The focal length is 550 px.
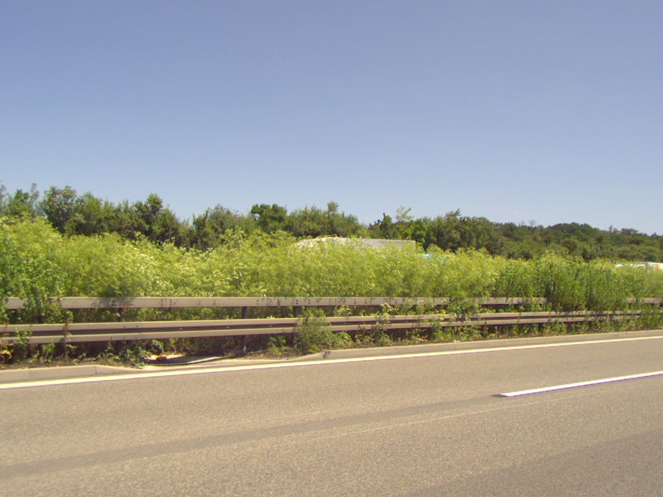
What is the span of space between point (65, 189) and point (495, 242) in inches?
1733

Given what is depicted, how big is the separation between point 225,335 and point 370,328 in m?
3.62

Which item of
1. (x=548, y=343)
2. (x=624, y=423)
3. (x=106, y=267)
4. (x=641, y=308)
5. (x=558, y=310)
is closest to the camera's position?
(x=624, y=423)

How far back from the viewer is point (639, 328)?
20227mm

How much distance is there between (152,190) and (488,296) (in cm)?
2705

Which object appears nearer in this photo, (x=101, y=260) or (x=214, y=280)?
(x=101, y=260)

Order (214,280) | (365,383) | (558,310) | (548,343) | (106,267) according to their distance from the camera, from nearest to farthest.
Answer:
(365,383), (106,267), (214,280), (548,343), (558,310)

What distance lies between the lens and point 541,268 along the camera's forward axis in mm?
17743

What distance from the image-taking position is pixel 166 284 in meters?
10.9

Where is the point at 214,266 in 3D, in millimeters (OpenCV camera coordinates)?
(-2495, 360, 11402)

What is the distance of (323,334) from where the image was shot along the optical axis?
11.3 m

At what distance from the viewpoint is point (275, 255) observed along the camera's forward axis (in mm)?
12104

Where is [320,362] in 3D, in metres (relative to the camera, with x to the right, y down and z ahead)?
(-0.21, 2.05, 10.16)

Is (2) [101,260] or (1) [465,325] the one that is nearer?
(2) [101,260]

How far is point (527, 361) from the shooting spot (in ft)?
37.0

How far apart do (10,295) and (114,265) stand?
1.73 metres

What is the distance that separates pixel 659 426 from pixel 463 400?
2.07 m

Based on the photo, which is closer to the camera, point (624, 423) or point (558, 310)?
point (624, 423)

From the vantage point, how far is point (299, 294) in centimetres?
1192

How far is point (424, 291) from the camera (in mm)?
14579

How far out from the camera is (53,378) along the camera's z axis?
300 inches

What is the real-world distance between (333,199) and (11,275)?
38772mm

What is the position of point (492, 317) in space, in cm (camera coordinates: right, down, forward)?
(444, 186, 1595)
